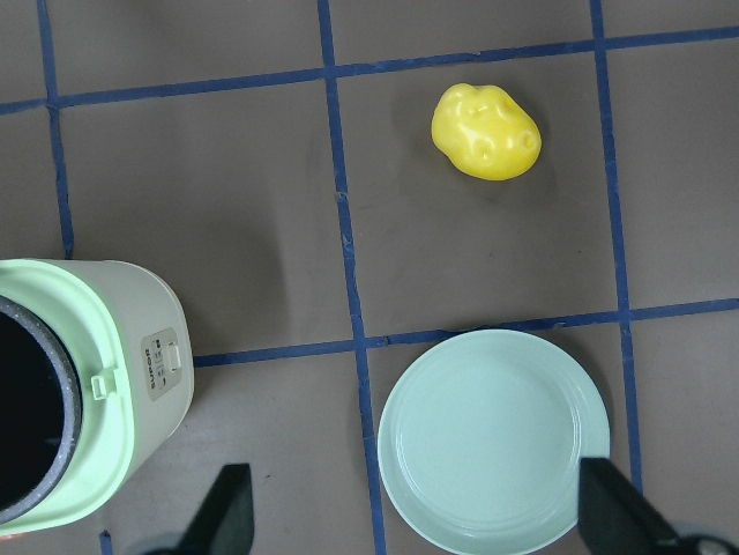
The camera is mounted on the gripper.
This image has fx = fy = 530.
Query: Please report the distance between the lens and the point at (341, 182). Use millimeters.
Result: 473 millimeters
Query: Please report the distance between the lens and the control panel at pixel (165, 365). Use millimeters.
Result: 384 millimeters
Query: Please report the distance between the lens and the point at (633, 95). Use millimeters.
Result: 472 millimeters
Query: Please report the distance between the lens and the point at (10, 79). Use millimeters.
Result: 465 millimeters
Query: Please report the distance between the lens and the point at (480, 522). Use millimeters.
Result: 482 millimeters
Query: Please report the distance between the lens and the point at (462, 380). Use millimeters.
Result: 475 millimeters
